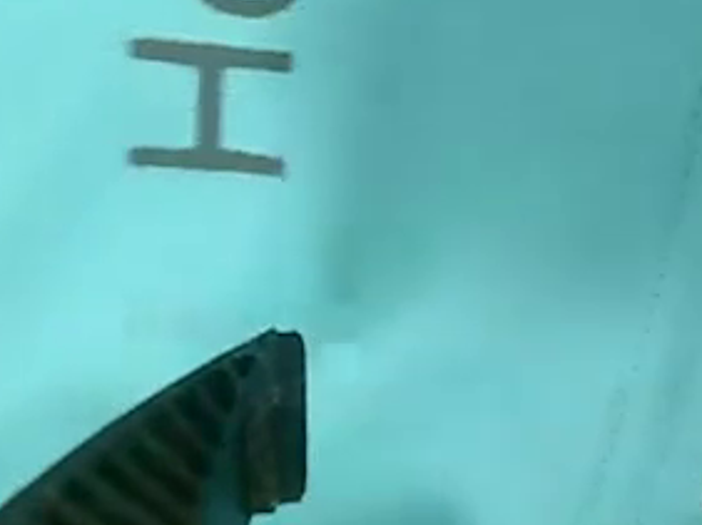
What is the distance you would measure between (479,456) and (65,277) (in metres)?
0.06

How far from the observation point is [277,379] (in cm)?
12.6

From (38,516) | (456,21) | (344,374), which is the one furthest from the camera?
(344,374)

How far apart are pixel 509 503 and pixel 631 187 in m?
0.05

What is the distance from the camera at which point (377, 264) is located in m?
0.14

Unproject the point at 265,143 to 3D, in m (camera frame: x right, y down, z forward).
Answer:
(-0.010, -0.014, 0.134)

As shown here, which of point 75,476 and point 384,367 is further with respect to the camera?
point 384,367

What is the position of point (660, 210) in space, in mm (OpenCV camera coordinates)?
(37, -6, 134)

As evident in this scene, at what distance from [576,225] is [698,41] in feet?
0.09

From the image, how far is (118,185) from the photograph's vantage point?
138 mm

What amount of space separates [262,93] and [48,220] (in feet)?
0.11

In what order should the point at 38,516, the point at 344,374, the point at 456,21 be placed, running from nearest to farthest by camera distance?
the point at 38,516, the point at 456,21, the point at 344,374

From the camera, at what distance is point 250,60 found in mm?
130

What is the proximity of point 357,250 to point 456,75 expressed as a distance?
0.084 ft

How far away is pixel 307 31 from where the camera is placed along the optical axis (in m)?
0.13

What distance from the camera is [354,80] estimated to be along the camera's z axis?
130 mm

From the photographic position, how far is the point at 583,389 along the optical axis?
0.14m

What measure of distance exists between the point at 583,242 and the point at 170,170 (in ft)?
0.17

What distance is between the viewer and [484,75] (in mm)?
128

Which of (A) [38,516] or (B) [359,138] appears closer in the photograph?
(A) [38,516]

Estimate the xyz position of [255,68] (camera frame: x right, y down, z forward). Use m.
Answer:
(-0.011, -0.023, 0.130)

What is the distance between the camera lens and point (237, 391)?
122mm

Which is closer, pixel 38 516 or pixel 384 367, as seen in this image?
pixel 38 516
